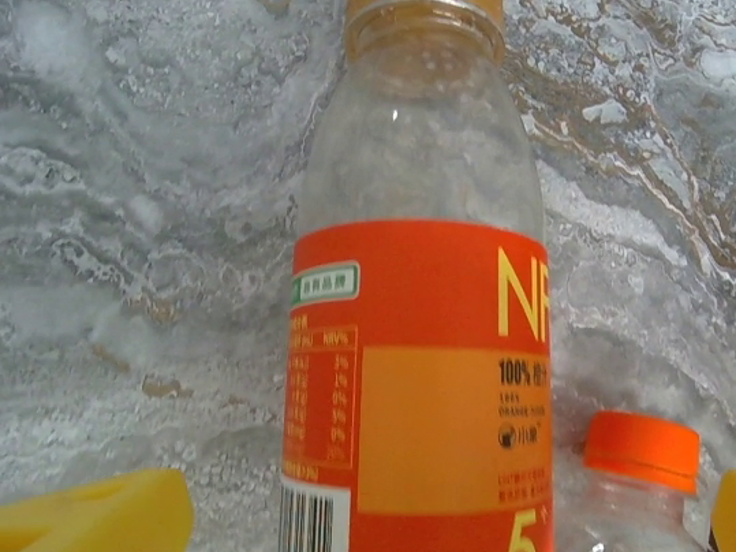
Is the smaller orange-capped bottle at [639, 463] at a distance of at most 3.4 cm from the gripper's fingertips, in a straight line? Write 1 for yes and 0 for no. 0
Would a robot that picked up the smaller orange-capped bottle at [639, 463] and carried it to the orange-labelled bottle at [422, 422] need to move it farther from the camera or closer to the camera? closer
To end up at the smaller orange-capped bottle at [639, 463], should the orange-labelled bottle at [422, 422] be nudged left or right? right
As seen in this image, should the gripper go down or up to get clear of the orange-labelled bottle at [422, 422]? down
